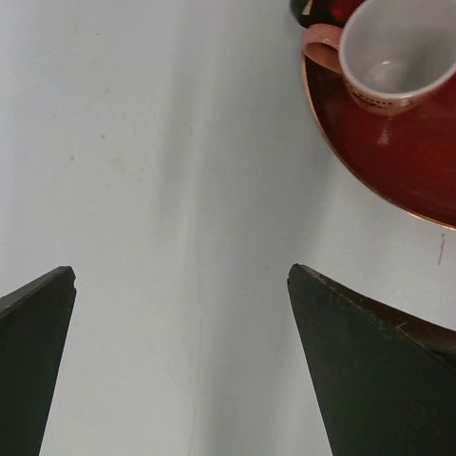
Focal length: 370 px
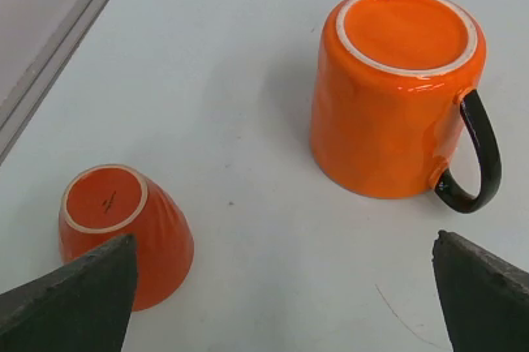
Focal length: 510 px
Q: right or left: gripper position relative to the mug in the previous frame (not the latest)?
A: left
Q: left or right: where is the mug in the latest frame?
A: right
